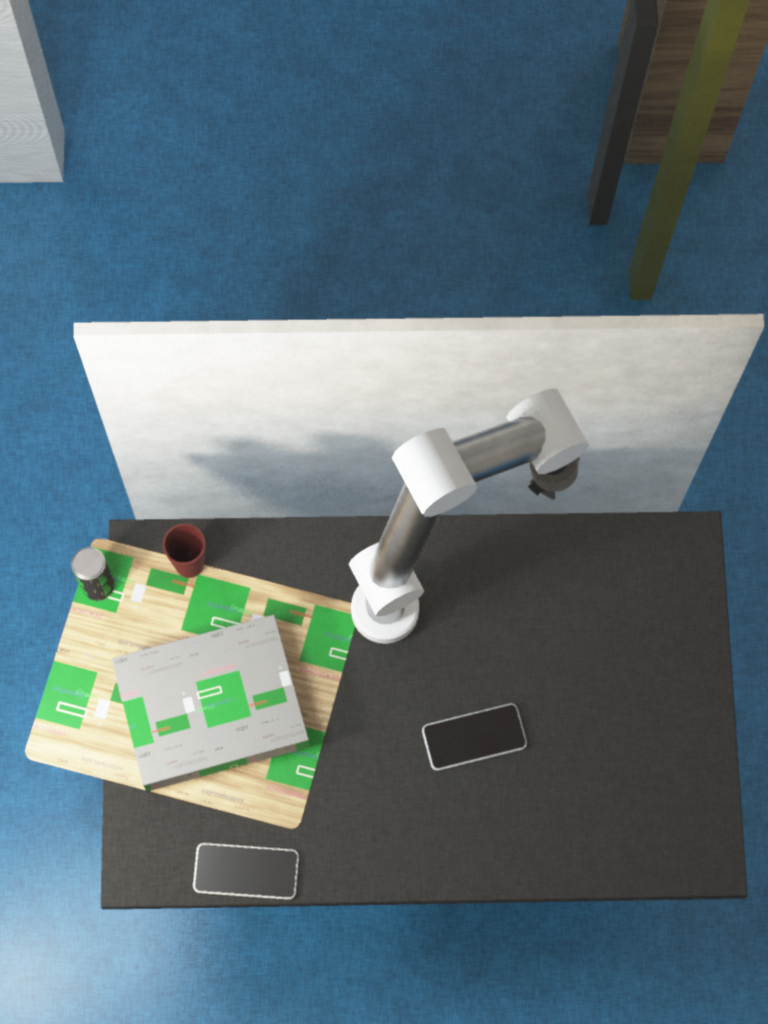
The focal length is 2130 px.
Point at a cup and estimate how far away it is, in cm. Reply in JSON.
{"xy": [185, 549], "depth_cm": 342.7}
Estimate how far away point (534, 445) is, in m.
2.900
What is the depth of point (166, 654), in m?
3.331
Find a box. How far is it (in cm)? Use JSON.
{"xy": [210, 703], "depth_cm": 330.8}
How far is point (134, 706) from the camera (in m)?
3.305
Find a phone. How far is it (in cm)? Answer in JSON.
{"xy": [474, 737], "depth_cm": 334.7}
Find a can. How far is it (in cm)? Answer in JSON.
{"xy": [92, 573], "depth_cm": 329.0}
